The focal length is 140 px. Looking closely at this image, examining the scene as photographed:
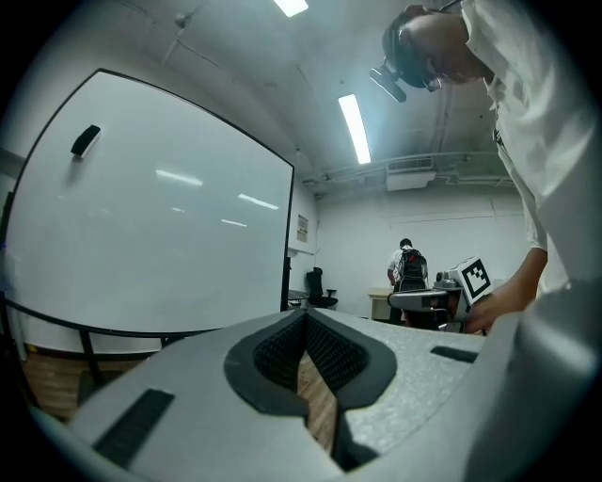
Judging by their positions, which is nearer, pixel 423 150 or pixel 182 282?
pixel 182 282

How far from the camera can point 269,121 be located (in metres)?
1.750

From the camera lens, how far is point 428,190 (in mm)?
2626

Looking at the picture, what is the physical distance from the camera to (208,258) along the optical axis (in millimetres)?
455

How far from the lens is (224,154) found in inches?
19.86

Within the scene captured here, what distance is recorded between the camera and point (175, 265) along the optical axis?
362mm

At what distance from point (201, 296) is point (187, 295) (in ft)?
0.165

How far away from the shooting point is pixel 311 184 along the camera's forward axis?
3.233 metres

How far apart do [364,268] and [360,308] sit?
908 millimetres

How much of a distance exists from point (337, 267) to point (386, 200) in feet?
6.646

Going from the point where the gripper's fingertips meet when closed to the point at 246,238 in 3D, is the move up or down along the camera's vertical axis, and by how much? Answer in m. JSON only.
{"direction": "up", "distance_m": 0.059}

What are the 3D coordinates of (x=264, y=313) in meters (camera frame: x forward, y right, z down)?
(0.619, -0.185, 0.353)

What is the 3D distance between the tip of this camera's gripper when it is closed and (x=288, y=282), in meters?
0.665

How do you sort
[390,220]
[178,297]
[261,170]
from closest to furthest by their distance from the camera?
[178,297], [261,170], [390,220]

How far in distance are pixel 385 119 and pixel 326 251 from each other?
118.07 inches

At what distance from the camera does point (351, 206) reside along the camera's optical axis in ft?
11.302

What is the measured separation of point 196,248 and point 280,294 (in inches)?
17.91

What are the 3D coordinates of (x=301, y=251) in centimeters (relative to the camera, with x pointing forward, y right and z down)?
(311.5, -4.8, 26.4)

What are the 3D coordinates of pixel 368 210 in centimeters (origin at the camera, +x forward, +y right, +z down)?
(324.0, 156.6, -71.6)

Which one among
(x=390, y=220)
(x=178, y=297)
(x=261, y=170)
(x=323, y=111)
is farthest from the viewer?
(x=390, y=220)

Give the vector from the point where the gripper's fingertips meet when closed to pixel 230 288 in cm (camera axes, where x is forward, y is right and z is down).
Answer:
(40.2, -29.6, 14.0)

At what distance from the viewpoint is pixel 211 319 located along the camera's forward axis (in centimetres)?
43.0

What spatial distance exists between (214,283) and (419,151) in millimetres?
3750

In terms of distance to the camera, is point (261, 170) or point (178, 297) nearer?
point (178, 297)

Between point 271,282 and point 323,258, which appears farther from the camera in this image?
point 323,258

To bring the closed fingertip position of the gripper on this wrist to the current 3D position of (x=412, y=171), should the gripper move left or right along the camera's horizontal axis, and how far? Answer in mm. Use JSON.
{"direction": "right", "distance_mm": 2094}

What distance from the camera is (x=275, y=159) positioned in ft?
2.428
